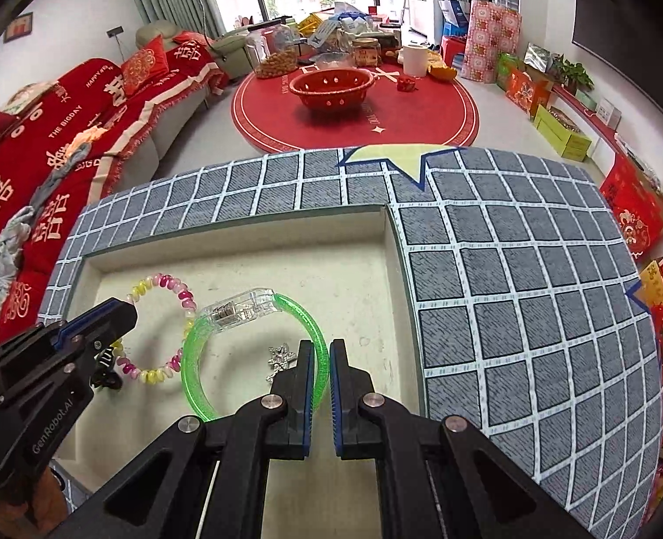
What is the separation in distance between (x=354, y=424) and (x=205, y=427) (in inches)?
1.69

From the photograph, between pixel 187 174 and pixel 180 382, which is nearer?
pixel 180 382

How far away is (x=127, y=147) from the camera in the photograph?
781mm

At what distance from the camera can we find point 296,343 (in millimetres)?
157

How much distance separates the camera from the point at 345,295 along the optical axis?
0.561 feet

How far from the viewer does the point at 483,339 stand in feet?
0.481

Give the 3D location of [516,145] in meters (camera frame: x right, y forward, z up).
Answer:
(1.001, 1.087, 0.679)

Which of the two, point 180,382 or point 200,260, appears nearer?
point 180,382

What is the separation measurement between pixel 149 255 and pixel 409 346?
0.690 feet

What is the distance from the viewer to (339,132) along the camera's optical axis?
1.557ft

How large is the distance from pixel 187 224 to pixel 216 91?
204.8 cm

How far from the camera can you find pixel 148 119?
0.906m

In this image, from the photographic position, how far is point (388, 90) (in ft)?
1.856

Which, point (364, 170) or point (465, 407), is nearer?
point (465, 407)

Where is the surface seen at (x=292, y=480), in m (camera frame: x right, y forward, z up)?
(-0.020, 0.115, -0.117)

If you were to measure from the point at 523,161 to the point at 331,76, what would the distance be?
19.80 inches

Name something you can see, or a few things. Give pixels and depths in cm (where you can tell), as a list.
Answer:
- green bangle (195, 354)
- checked worktop (524, 289): 15.9 cm

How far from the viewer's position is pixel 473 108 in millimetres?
506
